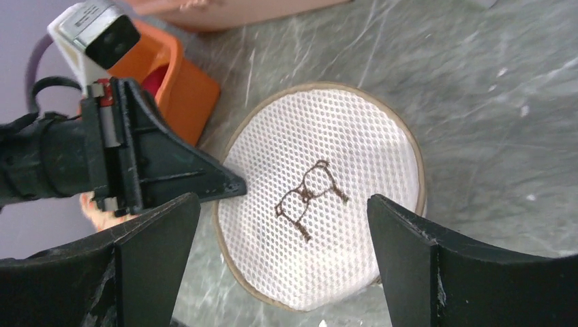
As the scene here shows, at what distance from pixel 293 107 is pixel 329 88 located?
1.23 inches

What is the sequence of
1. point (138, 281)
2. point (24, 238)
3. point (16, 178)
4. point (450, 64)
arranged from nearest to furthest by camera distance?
1. point (138, 281)
2. point (16, 178)
3. point (450, 64)
4. point (24, 238)

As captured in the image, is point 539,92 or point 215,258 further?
point 215,258

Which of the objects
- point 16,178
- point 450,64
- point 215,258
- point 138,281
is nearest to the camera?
point 138,281

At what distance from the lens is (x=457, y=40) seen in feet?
0.894

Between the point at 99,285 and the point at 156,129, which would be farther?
the point at 156,129

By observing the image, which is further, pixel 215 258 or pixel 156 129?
pixel 215 258

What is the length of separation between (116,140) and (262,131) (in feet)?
0.346

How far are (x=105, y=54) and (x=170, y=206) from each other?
0.168 metres

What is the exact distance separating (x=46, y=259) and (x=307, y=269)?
157 millimetres

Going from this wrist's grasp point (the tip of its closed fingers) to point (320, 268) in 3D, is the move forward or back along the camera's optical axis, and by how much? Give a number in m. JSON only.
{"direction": "forward", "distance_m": 0.046}

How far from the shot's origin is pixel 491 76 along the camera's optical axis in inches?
9.77

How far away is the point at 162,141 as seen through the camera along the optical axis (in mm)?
229

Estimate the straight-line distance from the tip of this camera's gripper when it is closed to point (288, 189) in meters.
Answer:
0.075

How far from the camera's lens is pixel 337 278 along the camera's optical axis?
189 mm

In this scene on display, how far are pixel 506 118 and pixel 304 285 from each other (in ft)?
0.674

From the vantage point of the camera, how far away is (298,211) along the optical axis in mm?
215

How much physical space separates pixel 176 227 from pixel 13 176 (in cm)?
16.8

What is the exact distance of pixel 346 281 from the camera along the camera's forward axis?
0.185 metres

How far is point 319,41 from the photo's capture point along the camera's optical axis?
0.383 m

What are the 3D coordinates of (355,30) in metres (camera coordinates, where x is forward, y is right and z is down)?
(0.350, 0.073, -0.157)

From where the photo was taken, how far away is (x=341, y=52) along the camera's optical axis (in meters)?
0.357

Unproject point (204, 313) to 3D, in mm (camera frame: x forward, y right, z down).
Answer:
(414, -126, 213)

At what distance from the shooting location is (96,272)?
72 mm

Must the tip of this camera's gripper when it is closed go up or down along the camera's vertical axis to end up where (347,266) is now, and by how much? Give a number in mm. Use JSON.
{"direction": "down", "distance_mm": 47}

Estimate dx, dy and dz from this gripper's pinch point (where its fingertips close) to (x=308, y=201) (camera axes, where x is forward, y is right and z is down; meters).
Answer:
(0.064, 0.016, 0.009)

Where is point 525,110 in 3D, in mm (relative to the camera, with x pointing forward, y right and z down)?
(229, 181, -40)
